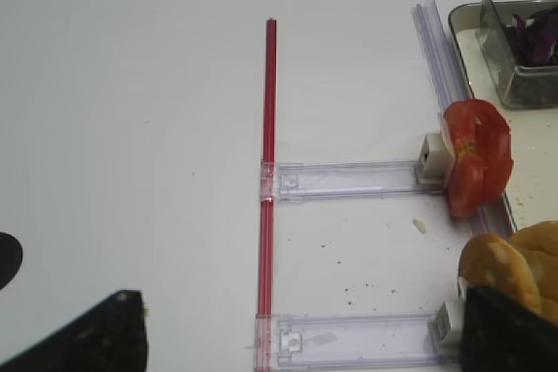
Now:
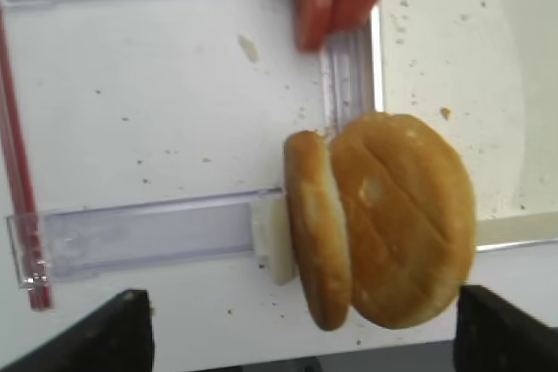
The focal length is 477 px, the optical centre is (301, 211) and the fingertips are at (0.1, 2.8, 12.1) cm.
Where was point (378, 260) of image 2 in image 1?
[554, 316]
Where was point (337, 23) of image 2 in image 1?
[484, 195]
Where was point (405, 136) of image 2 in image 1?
[551, 225]
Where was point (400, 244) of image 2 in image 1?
out of view
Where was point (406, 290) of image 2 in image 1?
out of view
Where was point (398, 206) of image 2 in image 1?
out of view
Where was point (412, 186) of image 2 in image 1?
out of view
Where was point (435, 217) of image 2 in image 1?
out of view
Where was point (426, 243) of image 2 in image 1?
out of view
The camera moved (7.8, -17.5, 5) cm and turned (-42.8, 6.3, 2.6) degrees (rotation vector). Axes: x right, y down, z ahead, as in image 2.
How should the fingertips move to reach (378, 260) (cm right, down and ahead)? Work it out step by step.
In image 1: (554, 316)
Lens distortion: small
Corrected for the turn = (554, 316) rotated by (42.8, -6.3, -2.6) degrees = (514, -77)
Shift in y = -77 - 260 = -337 px
Pixels from centre = -77 - 211 = -288 px
Depth = (focal length · move down - pixels from centre · move ahead) / shift = (477 · (-17.5) - (-288) · 5) / (-337) = (-8347.5 - (-1440)) / (-337) = -6907.5 / (-337) = 20.5 cm
Right of the camera = (x - centre x) · depth / focal length = (378 - 301) · 20.5 / 477 = 3.3 cm
Down from the camera = (y - centre y) · depth / focal length = (260 - 211) · 20.5 / 477 = 2.1 cm
Offset = (right, down, depth) - fingertips = (3.3, 2.1, 20.5) - (0.1, 2.8, 12.1) = (3.2, -0.7, 8.4) cm
Would the fingertips close on that exact spot? no
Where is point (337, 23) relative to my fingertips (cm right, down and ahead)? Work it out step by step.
In image 1: (484, 195)
Lens distortion: small
Corrected for the turn = (484, 195) rotated by (42.8, -6.3, -2.6) degrees = (472, -262)
Shift in y = -262 - 23 = -285 px
Pixels from centre = -262 - 211 = -473 px
Depth = (focal length · move down - pixels from centre · move ahead) / shift = (477 · (-17.5) - (-473) · 5) / (-285) = (-8347.5 - (-2365)) / (-285) = -5982.5 / (-285) = 21.0 cm
Right of the camera = (x - centre x) · depth / focal length = (337 - 301) · 21.0 / 477 = 1.6 cm
Down from the camera = (y - centre y) · depth / focal length = (23 - 211) · 21.0 / 477 = -8.3 cm
Offset = (right, down, depth) - fingertips = (1.6, -8.3, 21.0) - (0.1, 2.8, 12.1) = (1.5, -11.1, 8.9) cm
Would the fingertips close on that exact spot? no
